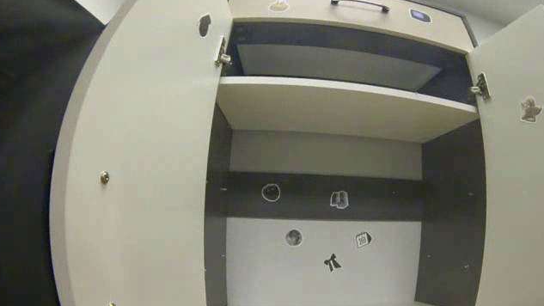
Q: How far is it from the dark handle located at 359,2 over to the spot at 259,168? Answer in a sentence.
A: The vector from the dark handle located at 359,2 to the spot at 259,168 has a length of 0.462 m.
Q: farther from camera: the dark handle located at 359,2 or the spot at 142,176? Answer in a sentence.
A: As for the dark handle located at 359,2 and the spot at 142,176, the farther away is the dark handle located at 359,2.
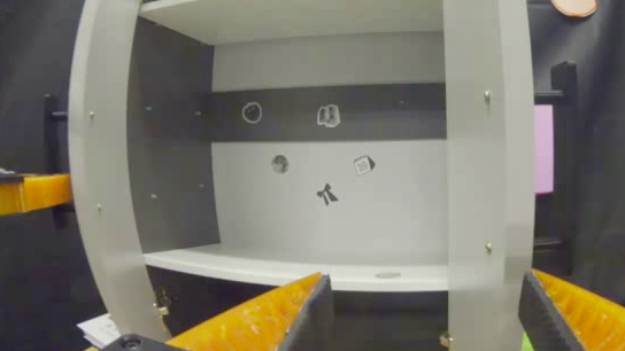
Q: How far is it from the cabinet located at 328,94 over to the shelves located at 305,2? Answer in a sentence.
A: The vector from the cabinet located at 328,94 to the shelves located at 305,2 has a length of 0.263 m.
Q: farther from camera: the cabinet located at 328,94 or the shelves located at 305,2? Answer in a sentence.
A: As for the cabinet located at 328,94 and the shelves located at 305,2, the farther away is the cabinet.
